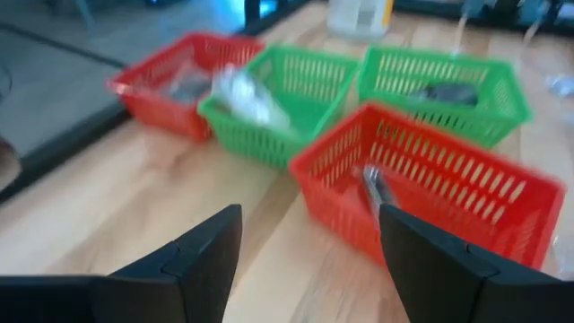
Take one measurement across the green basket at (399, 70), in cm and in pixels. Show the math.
True size ≈ 17.3 cm
Opposite edges: (366, 57), (530, 117)
Size in pixels = √((530 − 366)² + (117 − 57)²) = 175 px
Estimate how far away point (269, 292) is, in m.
0.203
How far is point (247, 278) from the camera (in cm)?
21.0
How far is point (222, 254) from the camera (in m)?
0.080
